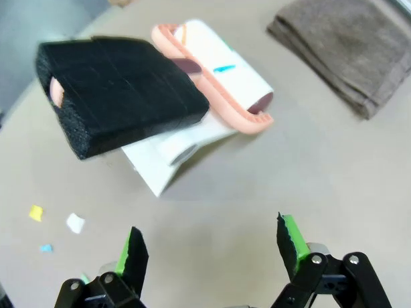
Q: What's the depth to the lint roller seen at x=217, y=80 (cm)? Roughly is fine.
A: 18cm
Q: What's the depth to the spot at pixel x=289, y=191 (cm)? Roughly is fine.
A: 23cm
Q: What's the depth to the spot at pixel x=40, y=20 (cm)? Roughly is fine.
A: 76cm
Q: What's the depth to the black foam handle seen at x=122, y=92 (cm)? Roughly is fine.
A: 11cm
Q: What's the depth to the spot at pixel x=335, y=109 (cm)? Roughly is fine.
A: 23cm
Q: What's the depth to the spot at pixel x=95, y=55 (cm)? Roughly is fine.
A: 12cm
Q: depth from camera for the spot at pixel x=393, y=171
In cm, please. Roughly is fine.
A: 22cm
